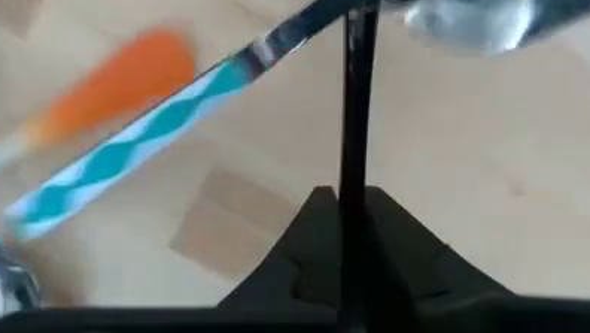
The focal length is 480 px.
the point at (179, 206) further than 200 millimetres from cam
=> No.
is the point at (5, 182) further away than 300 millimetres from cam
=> No.
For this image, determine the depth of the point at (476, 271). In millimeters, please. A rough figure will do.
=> 70 millimetres.
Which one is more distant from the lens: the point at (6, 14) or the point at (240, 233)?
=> The point at (240, 233).
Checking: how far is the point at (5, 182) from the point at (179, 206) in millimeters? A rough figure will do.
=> 60 millimetres.
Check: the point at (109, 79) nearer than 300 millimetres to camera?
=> Yes.
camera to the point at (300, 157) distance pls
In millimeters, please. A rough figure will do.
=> 168 millimetres.
